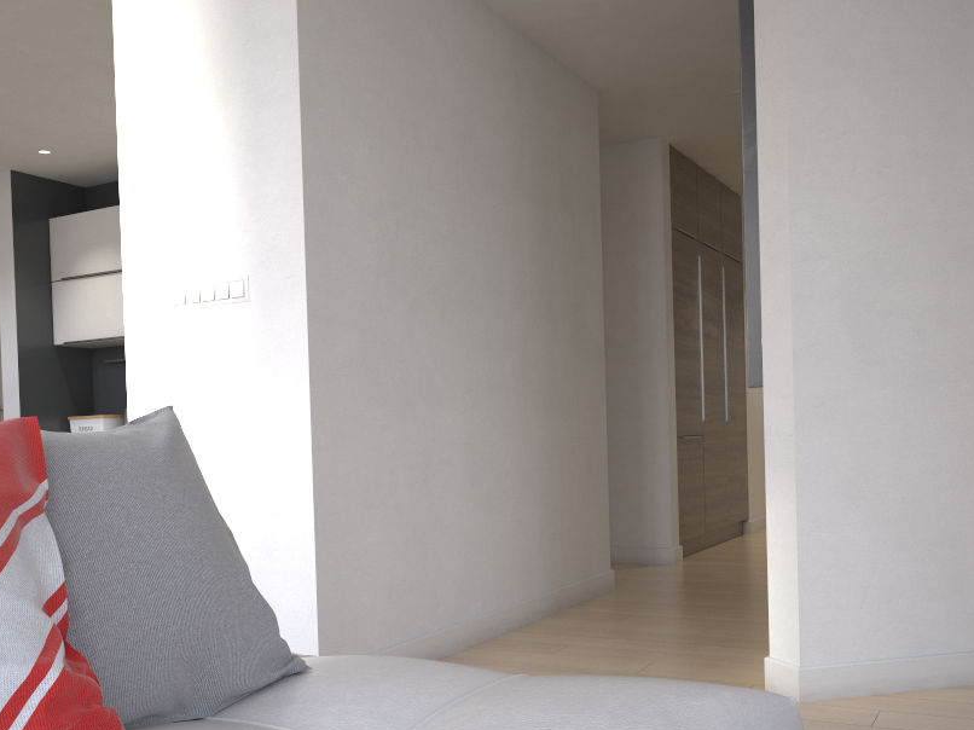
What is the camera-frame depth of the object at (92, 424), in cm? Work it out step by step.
Edges: (69, 424), (125, 421)
True size across the view ≈ 35.8 cm
Size in pixels = √((125 − 69)² + (424 − 421)²) = 56 px
Focal length ≈ 1070 px
Distance from the camera = focal length × true size / size in pixels = 1070 × 35.8 / 56 = 684.0 cm
